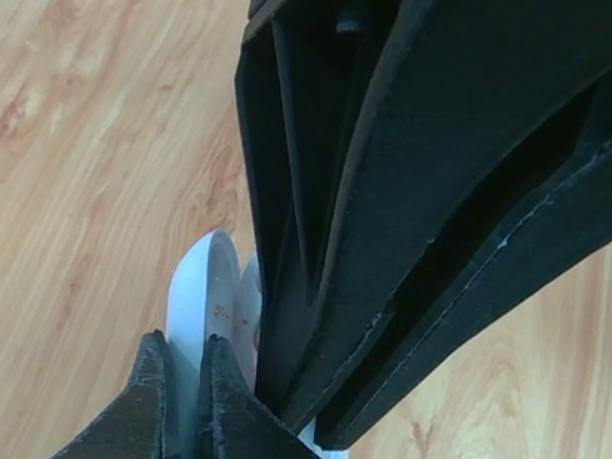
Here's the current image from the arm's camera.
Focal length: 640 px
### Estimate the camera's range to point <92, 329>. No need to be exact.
40 cm

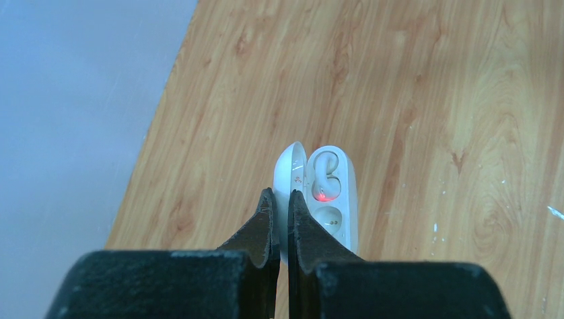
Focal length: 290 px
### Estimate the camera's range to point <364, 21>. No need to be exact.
40 cm

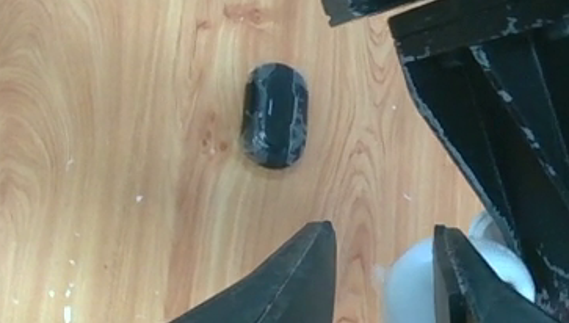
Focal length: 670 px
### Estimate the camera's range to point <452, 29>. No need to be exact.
13 cm

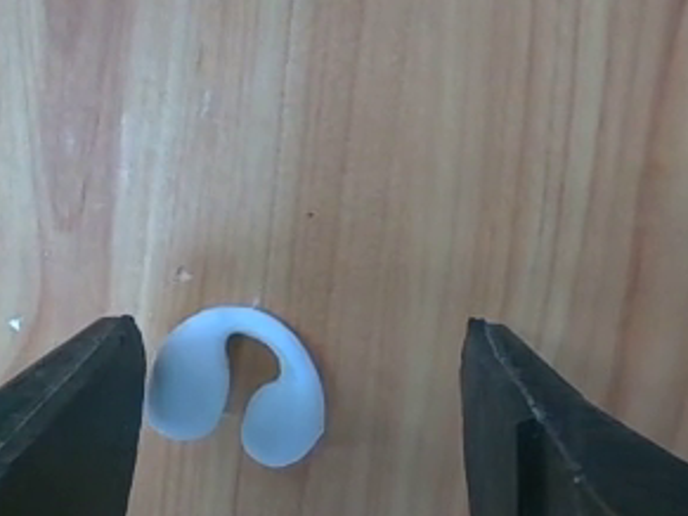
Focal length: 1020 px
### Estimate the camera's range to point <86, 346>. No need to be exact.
13 cm

